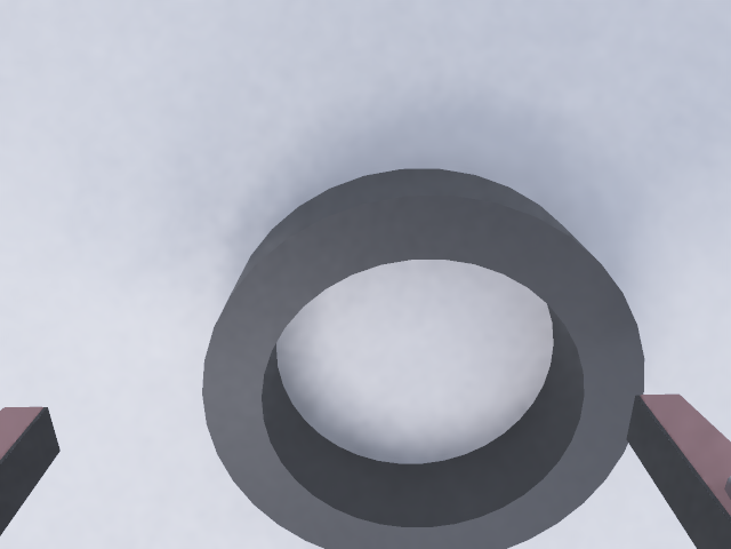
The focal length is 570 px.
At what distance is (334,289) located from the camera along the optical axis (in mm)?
150

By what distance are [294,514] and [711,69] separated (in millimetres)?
146

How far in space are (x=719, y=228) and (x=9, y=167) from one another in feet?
0.572

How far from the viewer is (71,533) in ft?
0.604

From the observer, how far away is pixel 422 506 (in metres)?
0.157

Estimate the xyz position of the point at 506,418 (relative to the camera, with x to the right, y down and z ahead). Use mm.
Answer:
(41, 42, 166)

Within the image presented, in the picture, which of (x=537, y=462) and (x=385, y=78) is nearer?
(x=385, y=78)

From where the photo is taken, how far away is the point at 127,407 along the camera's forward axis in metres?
0.165

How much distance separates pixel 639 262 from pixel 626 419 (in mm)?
40

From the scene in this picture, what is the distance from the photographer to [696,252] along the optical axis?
0.478ft

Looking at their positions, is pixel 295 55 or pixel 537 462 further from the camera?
pixel 537 462

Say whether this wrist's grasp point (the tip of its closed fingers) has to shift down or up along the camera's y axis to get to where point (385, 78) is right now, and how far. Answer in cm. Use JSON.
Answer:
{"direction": "up", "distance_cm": 7.2}

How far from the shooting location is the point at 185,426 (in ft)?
0.549

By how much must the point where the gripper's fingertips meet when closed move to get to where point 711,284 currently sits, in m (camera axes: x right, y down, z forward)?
(0.094, -0.026, 0.040)

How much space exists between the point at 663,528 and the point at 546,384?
0.071m

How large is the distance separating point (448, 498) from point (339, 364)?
48 mm

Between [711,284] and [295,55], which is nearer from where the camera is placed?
[295,55]

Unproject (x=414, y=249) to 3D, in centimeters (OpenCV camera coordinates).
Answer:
(1.0, -0.5, 12.0)

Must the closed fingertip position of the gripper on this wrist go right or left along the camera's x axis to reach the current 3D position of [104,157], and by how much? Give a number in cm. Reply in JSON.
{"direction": "left", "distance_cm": 5.8}

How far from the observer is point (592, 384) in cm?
13.3

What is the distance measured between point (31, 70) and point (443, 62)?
3.64 inches

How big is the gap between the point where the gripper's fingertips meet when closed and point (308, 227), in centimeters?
4.0

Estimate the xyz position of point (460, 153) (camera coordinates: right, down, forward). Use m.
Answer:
(0.023, -0.029, 0.136)

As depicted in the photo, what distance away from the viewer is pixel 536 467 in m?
0.149

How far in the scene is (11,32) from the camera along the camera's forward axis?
4.95 inches
